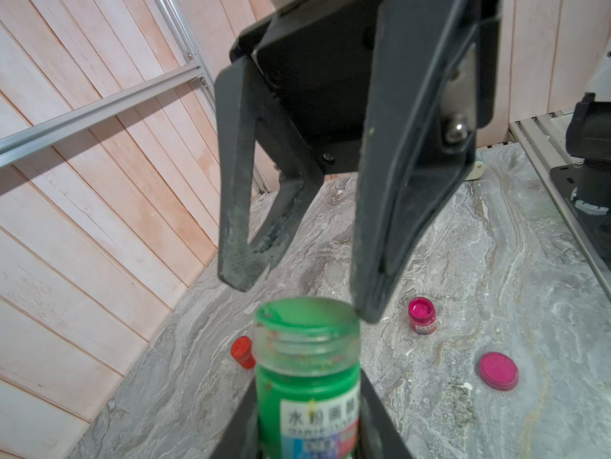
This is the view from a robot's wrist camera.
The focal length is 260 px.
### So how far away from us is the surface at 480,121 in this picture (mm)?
about 98mm

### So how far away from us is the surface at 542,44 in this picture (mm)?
about 493mm

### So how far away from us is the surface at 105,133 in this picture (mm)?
about 517mm

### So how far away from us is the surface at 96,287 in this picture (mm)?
about 479mm

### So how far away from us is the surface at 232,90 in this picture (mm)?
about 101mm

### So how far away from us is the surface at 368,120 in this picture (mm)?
about 69mm

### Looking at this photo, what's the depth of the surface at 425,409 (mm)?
about 266mm

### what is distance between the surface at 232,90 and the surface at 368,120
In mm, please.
about 60mm

